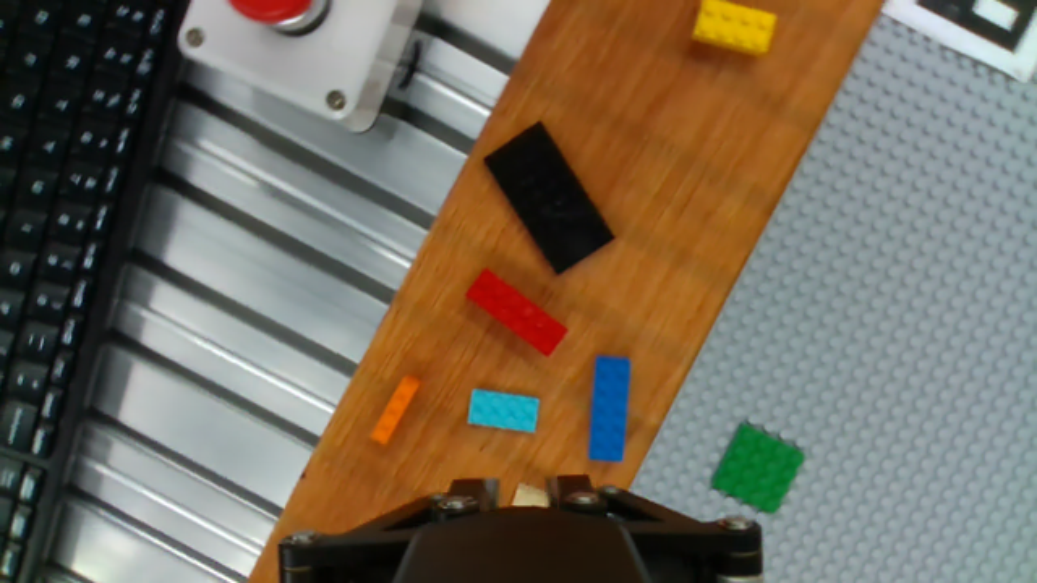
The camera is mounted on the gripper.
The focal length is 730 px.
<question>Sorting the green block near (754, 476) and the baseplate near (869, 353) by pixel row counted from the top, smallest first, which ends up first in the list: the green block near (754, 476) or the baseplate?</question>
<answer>the baseplate</answer>
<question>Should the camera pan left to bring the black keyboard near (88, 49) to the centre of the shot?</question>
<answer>yes</answer>
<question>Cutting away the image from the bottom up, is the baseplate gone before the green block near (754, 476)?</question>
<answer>no</answer>
